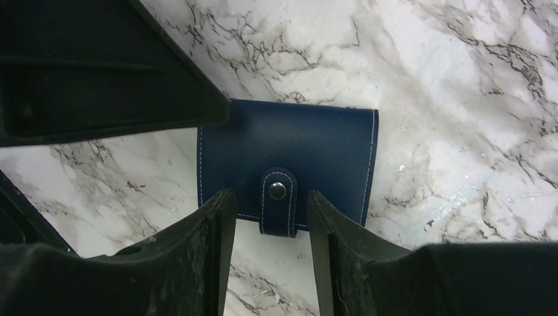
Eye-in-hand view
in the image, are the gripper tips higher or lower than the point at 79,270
Higher.

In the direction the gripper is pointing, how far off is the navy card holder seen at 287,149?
~3.0 centimetres.

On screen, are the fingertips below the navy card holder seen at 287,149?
Yes.

